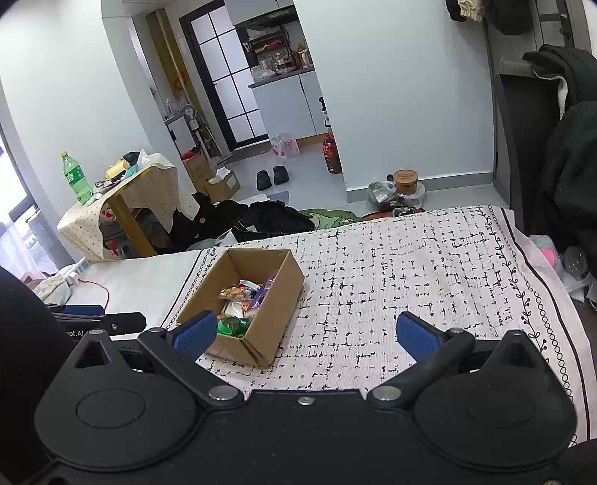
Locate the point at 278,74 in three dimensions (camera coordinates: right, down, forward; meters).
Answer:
(-0.260, -1.654, 2.321)

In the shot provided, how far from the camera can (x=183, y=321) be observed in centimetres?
45.3

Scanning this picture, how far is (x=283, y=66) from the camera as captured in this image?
2.277 metres

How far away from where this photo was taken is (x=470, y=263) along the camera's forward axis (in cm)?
45.9

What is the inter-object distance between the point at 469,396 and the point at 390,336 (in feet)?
1.285

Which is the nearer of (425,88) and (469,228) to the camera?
(469,228)

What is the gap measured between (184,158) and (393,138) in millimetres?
1590

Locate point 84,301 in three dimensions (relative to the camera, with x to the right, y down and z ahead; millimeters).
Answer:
(-837, 208, 794)

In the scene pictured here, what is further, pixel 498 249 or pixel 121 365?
pixel 498 249

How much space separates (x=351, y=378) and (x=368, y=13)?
146.8cm

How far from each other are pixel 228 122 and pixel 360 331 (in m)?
3.336

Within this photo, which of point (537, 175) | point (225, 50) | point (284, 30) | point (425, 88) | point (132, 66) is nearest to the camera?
point (537, 175)

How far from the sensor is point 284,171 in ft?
6.993

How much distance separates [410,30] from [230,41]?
7.799 feet

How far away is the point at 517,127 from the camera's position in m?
0.369

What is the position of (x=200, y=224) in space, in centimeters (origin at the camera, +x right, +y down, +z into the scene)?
(-65.6, -13.8, 164.7)

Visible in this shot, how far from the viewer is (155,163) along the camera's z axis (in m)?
0.936

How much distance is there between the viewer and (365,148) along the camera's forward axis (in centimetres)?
147.8

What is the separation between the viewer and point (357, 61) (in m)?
1.163

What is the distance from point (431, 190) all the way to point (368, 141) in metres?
0.476

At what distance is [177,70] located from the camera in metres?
2.604

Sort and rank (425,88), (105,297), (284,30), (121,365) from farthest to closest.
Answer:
(284,30)
(425,88)
(105,297)
(121,365)

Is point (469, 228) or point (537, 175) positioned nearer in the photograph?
point (537, 175)
